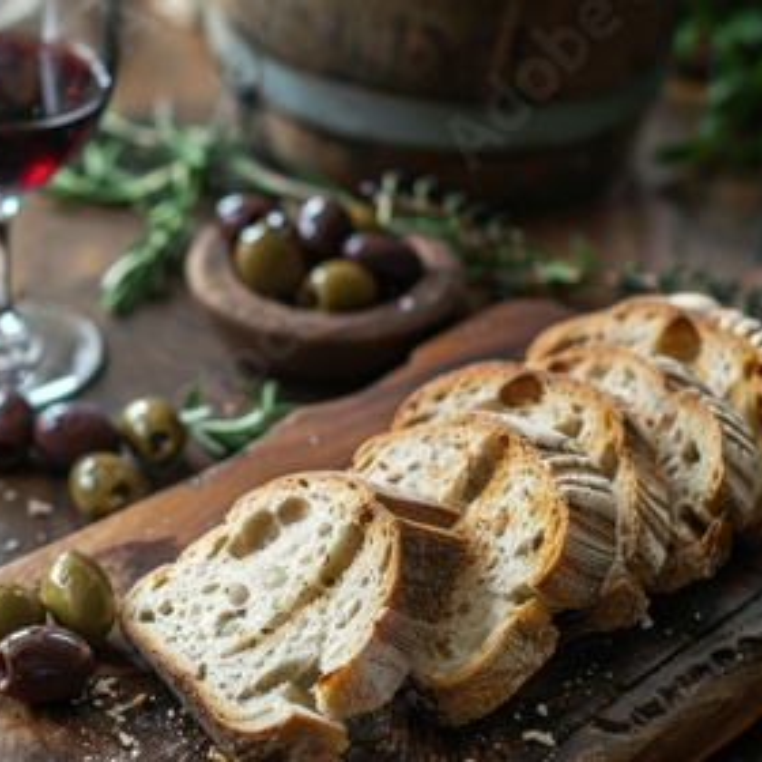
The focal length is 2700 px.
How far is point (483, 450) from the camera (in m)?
0.85
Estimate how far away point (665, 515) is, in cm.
85.1
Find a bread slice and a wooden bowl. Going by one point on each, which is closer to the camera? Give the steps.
Bread slice: at (507, 548), depth ≈ 82.6 cm
Wooden bowl: at (319, 330), depth ≈ 99.9 cm
Depths: 82.6 < 99.9
Answer: bread slice
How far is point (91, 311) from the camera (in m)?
1.08
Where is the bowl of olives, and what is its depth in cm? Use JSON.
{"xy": [319, 287], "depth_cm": 101.4}
